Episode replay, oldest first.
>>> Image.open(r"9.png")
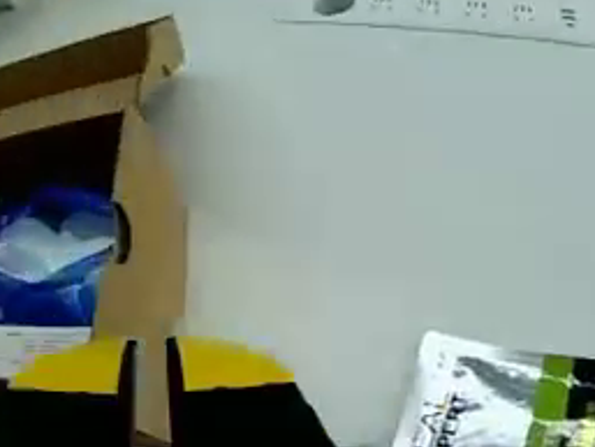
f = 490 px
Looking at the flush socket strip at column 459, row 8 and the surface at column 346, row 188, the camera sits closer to the surface at column 346, row 188.
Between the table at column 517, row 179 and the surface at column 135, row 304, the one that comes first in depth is the surface at column 135, row 304.
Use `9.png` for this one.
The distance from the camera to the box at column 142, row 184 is 22cm.
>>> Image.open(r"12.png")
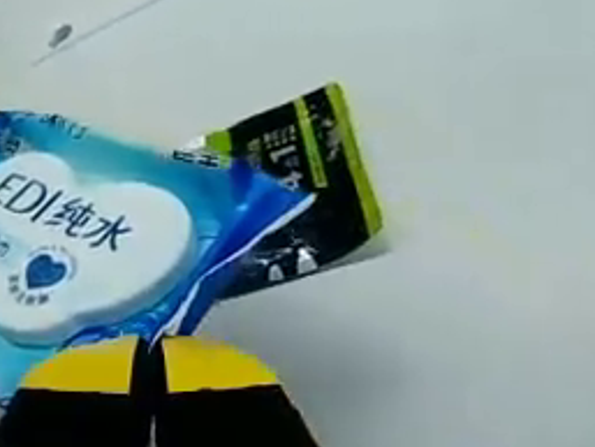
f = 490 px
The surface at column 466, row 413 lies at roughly 19cm from the camera.
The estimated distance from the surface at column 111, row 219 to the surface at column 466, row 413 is 16cm.
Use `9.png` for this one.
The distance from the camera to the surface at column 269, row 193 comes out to 30cm.
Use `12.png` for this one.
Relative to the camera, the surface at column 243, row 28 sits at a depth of 37cm.
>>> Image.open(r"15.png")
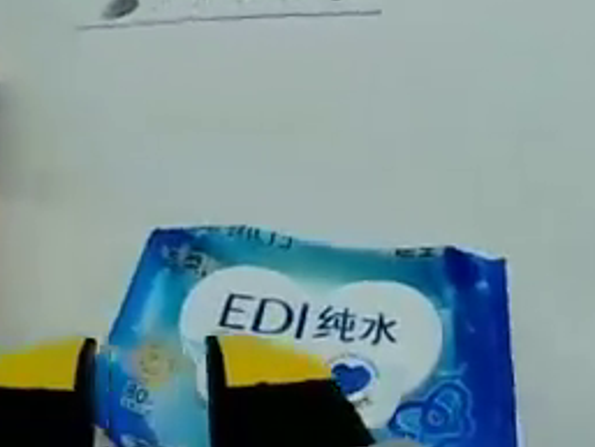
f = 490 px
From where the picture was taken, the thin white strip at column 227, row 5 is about 40cm away.
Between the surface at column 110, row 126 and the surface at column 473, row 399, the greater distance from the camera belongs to the surface at column 110, row 126.
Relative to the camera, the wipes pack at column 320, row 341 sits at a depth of 19cm.
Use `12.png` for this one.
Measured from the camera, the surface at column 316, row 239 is 25cm away.
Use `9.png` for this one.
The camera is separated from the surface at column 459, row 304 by 24cm.
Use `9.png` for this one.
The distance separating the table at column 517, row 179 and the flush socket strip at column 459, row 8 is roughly 17cm.
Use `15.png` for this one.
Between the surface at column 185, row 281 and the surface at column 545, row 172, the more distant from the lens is the surface at column 545, row 172.
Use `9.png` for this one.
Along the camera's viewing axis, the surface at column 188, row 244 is 29cm out.
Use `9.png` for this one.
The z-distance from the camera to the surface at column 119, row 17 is 46cm.
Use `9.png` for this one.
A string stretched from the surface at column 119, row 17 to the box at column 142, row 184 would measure 33cm.
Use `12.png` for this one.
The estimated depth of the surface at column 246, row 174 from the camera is 15cm.
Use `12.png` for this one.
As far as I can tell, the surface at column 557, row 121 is 23cm from the camera.
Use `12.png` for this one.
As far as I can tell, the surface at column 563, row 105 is 24cm from the camera.
